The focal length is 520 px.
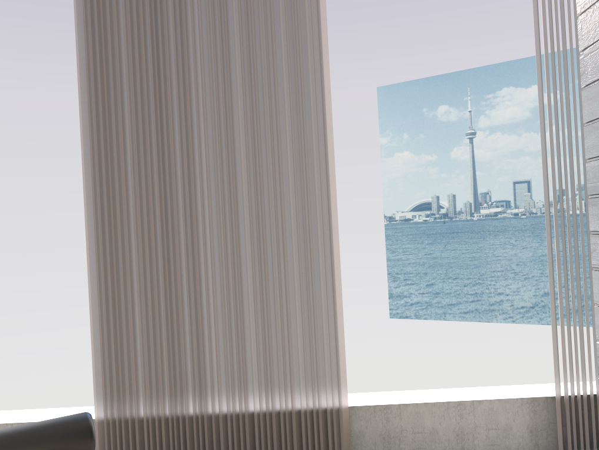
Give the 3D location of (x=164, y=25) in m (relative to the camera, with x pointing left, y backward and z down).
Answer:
(0.61, -2.36, -0.89)

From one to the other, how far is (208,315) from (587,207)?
68.1 inches

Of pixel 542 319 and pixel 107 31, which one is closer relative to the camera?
pixel 107 31

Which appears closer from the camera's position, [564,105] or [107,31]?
[107,31]

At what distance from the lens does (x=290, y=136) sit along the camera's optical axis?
234 cm

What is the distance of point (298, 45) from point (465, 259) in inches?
1187

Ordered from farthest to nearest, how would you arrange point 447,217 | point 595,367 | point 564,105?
point 447,217, point 564,105, point 595,367

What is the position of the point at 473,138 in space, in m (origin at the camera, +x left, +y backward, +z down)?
(-10.11, -30.35, -4.99)

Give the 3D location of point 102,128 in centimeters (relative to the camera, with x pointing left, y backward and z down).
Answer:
(88, -233, -43)

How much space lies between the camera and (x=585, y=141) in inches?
72.3

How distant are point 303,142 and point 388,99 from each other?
32047 mm

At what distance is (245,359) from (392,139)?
31.7 m

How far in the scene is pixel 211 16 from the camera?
7.65 ft

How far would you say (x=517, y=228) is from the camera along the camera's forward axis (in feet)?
95.9

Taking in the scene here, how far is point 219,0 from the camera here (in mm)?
2329

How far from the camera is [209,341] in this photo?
2319 millimetres

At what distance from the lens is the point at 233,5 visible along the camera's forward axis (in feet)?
7.63

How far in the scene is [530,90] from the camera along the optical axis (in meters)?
28.7

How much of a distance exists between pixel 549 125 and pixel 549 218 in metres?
0.41

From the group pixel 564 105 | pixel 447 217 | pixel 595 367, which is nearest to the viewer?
pixel 595 367

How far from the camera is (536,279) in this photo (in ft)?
94.5

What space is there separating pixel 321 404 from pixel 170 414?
2.20 feet

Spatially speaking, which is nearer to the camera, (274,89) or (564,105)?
(274,89)
